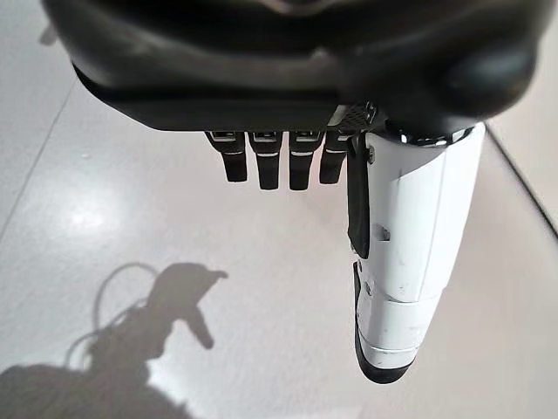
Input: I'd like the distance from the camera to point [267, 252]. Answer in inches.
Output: 25.4 in.
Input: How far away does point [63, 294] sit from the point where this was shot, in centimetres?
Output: It's about 46.5 cm away.
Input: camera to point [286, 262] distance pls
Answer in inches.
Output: Maybe 25.7 in.
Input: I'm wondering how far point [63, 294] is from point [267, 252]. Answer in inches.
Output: They're about 14.7 in apart.
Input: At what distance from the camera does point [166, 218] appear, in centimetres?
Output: It's 59.1 cm away.
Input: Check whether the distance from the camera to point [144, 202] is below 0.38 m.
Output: no
